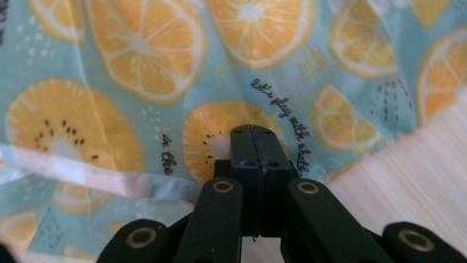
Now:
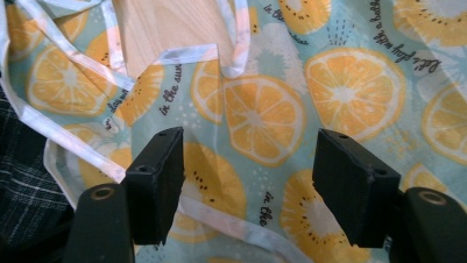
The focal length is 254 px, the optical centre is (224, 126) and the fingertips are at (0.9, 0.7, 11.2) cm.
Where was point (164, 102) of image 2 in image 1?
out of view
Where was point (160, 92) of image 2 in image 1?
out of view
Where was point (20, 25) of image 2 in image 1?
out of view
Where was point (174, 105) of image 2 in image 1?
[9, 26]
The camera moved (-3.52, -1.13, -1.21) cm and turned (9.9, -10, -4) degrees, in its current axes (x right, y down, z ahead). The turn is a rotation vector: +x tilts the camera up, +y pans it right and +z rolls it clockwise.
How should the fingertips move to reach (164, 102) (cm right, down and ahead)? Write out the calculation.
Same point in image 1: out of view, so can't triangulate
Depth ≈ 12.7 cm
Right of the camera = (x − centre x) × depth ÷ focal length = (164 − 224) × 12.7 ÷ 254 = -3.0 cm
Down from the camera = (y − centre y) × depth ÷ focal length = (102 − 126) × 12.7 ÷ 254 = -1.2 cm
Offset = (right, down, depth) − fingertips = (-3.0, -1.2, 12.7) − (0.9, 0.7, 11.2) = (-3.9, -1.9, 1.5) cm
Between the fingers? no
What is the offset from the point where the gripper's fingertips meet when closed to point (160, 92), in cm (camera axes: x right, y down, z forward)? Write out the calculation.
Same point in image 1: out of view, so can't triangulate
Depth ≈ 12.9 cm
Right of the camera = (x − centre x) × depth ÷ focal length = (160 − 224) × 12.9 ÷ 254 = -3.3 cm
Down from the camera = (y − centre y) × depth ÷ focal length = (92 − 126) × 12.9 ÷ 254 = -1.7 cm
Offset = (right, down, depth) − fingertips = (-3.3, -1.7, 12.9) − (0.9, 0.7, 11.2) = (-4.2, -2.4, 1.7) cm
Between the fingers? no
